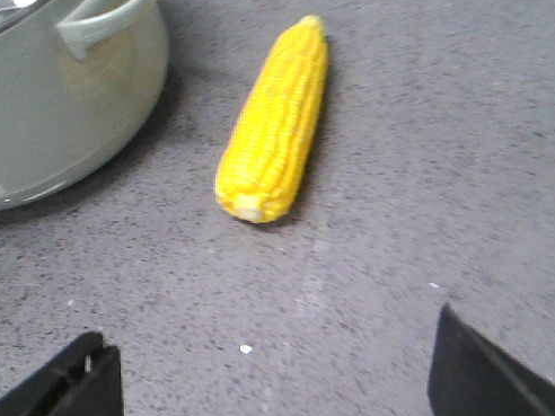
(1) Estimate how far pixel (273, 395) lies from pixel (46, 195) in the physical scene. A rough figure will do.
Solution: 20 cm.
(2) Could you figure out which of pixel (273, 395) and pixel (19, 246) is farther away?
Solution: Pixel (19, 246).
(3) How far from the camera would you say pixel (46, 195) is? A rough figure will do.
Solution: 36 cm.
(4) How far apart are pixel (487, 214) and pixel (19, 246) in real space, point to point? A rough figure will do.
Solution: 30 cm.
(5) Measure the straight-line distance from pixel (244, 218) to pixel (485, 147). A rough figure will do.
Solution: 17 cm.
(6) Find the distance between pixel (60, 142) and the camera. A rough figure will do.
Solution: 33 cm.
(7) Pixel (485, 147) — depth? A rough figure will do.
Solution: 37 cm.
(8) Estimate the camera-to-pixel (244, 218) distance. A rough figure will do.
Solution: 34 cm.
